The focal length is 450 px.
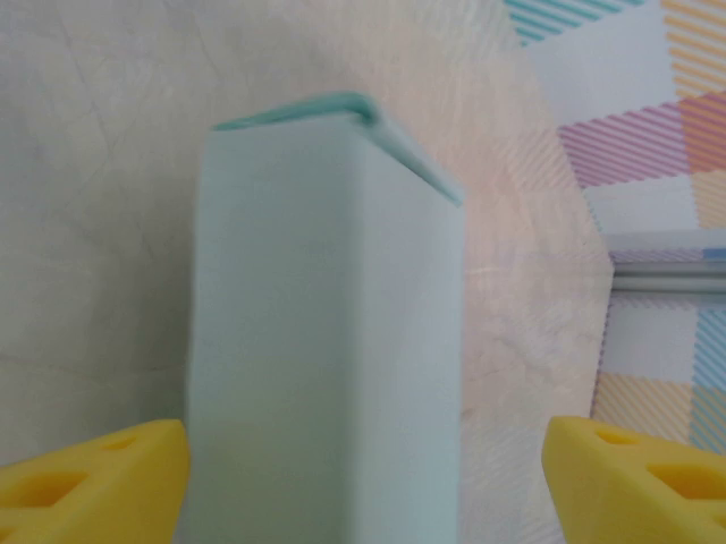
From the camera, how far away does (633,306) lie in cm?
54.0

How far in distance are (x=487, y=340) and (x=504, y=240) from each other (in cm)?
6.7

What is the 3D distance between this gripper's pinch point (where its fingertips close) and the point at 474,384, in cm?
19.0

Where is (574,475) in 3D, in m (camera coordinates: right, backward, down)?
(0.040, -0.081, 0.037)

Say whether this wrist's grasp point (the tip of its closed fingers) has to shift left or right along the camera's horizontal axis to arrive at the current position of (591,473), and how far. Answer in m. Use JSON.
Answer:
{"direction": "right", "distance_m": 0.038}

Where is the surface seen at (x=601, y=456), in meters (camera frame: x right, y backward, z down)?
(0.040, -0.072, 0.030)

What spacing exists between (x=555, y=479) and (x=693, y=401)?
494mm

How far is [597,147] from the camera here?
1.299 feet

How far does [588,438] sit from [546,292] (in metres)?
0.295

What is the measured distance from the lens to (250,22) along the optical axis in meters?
0.148

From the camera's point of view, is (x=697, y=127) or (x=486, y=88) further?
(x=697, y=127)

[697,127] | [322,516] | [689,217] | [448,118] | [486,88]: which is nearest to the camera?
[322,516]

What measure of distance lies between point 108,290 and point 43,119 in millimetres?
44

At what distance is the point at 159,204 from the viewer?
0.127m

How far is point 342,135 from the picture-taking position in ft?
0.294

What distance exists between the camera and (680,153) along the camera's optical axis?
37.3 centimetres

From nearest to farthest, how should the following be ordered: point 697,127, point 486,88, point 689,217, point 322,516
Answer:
point 322,516 < point 486,88 < point 697,127 < point 689,217

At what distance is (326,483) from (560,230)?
34.6 centimetres

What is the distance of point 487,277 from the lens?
276 mm

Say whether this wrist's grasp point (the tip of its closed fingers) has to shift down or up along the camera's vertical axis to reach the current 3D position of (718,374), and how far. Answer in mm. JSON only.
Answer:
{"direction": "down", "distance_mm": 70}

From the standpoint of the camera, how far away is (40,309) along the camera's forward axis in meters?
0.106

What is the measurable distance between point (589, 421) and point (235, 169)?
0.086m

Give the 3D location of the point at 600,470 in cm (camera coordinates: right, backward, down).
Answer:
(4.0, -7.2, 3.2)

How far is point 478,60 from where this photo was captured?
265 mm

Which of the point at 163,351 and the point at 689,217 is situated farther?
the point at 689,217

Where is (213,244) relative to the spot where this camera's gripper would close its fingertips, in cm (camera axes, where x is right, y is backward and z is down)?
(-3.2, 0.0, -4.1)

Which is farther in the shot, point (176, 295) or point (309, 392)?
point (176, 295)
